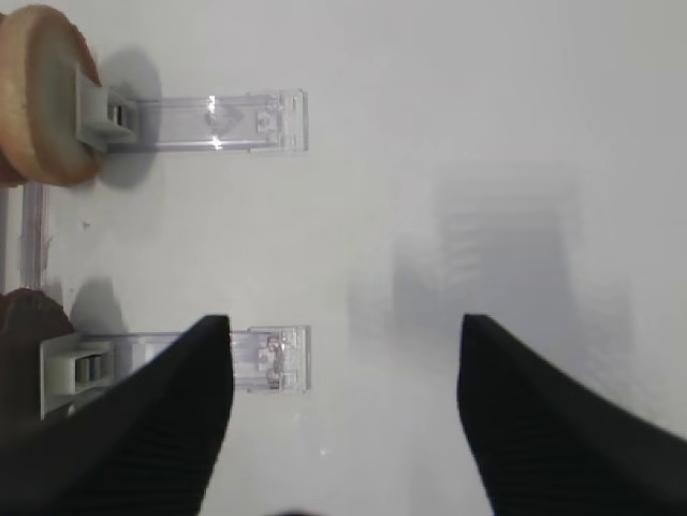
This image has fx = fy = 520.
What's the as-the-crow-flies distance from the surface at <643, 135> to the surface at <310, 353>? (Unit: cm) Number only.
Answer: 24.0
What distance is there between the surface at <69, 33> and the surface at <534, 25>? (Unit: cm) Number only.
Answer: 26.7
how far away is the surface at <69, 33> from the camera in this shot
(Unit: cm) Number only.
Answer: 28.0
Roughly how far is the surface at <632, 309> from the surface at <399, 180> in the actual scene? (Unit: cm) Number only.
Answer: 15.8
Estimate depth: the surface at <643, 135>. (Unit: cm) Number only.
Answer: 31.9
